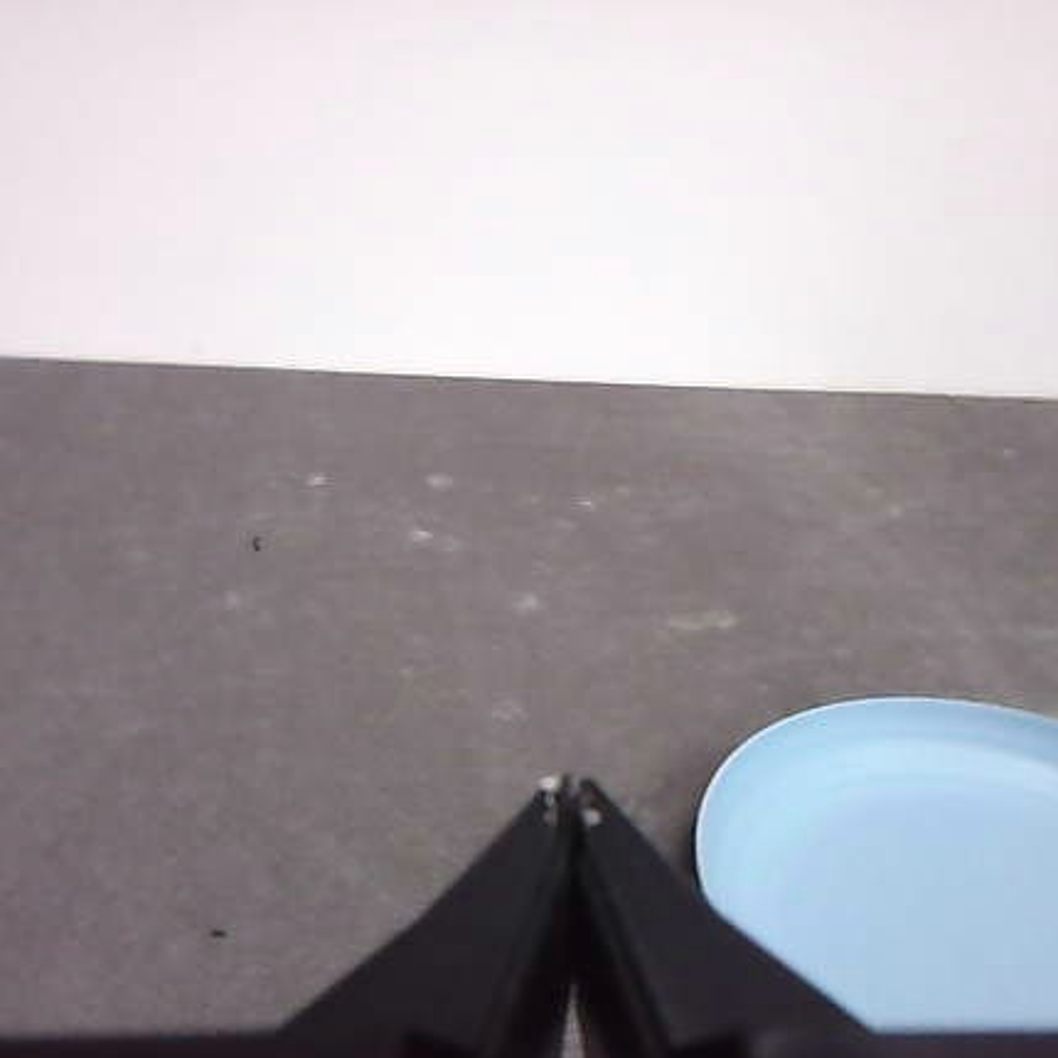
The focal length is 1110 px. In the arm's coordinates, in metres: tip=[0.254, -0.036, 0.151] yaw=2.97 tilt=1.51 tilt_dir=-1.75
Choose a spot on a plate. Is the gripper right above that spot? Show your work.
Plate: pixel (973, 877)
Spot straight below the gripper: below the picture
Offset right in the picture ≈ 0.140 m
Offset up in the picture ≈ 0.171 m
Picture right, in the arm's axes = (cos(yaw), sin(yaw)) = (cos(2.97), sin(2.97)) = (-0.985, 0.171)
Picture up, in the arm's axes = (-sin(yaw), cos(yaw)) = (-0.171, -0.985)
Move = offset right × picture right + offset up × picture up = 0.140 × (-0.985, 0.171) + 0.171 × (-0.171, -0.985) = (-0.167, -0.144) m
Target = tip + move = (0.254, -0.036) + (-0.167, -0.144) = (0.087, -0.180) m
Length of the move = √((-0.167)² + (-0.144)²) = 0.221 m
Lined up (within 0.02 m)? 0.221 ≥ 0.02, so no
